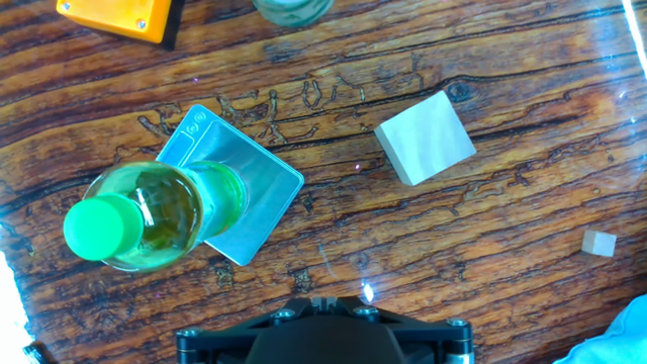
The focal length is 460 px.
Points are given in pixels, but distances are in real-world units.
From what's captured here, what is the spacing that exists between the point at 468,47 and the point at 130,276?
0.390m

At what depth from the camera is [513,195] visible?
0.437m

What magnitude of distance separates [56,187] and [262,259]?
0.210m

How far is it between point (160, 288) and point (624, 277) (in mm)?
448

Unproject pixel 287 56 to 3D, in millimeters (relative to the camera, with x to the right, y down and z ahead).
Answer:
(-38, -126, 434)

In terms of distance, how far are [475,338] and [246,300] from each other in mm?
225

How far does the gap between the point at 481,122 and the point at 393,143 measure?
11.1 cm

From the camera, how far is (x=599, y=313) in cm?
44.1

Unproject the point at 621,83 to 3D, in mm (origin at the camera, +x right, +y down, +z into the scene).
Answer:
(277, -99, 431)

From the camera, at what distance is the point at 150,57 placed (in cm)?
43.5

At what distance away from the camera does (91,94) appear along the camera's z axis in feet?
1.436

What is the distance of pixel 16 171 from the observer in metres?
0.441

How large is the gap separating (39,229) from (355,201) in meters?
0.307

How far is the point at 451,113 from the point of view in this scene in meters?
0.373

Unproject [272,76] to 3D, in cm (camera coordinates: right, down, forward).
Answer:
(-5.2, -10.7, 43.6)

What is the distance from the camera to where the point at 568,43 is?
0.430m

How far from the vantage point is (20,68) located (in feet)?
1.431

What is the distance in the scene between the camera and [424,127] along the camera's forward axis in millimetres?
374
